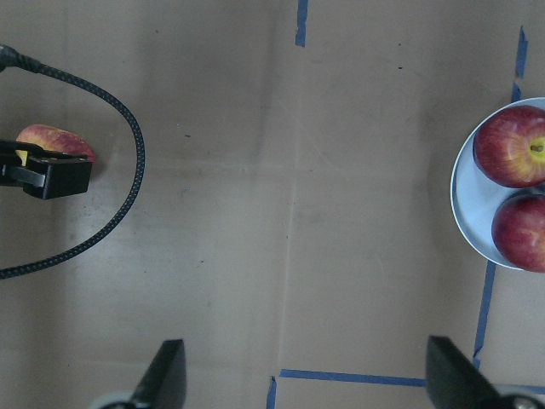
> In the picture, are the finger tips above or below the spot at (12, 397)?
above
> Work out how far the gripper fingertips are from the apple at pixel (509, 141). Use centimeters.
31
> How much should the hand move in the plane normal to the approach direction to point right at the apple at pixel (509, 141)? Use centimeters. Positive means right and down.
(20, -10)
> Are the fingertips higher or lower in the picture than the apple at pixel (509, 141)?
lower
